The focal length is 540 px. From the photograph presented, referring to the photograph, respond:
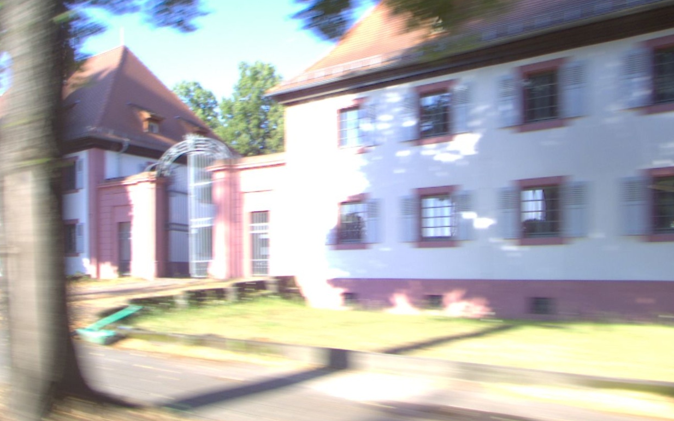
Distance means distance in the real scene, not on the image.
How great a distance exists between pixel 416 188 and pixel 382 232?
5.61ft

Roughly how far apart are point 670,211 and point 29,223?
1363 centimetres

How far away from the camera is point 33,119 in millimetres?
4194

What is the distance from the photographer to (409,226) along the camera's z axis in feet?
53.5

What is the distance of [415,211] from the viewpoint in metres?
16.2

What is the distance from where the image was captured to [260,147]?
42862mm

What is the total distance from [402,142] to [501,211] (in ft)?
12.4

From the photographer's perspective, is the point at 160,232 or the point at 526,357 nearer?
the point at 526,357

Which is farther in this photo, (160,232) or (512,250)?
(160,232)

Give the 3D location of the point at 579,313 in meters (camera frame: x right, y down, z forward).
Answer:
(6.19, 2.52, 13.32)

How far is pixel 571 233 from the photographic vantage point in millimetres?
13671

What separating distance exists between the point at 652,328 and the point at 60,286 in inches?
418

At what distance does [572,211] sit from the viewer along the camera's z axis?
1370 centimetres

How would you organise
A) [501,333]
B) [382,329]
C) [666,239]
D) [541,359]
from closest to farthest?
[541,359]
[501,333]
[382,329]
[666,239]

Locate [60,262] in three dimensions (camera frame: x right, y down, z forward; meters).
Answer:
(-2.13, 0.39, 4.20)

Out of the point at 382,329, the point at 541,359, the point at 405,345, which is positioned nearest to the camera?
the point at 541,359

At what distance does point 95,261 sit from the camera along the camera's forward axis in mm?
25275

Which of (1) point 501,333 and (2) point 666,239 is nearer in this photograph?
(1) point 501,333

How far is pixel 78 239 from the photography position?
4447mm

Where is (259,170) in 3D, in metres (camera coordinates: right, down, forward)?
(-2.86, -1.41, 20.31)

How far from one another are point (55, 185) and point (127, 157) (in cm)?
2436

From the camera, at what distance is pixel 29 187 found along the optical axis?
13.6 feet

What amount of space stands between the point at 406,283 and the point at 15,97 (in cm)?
1318
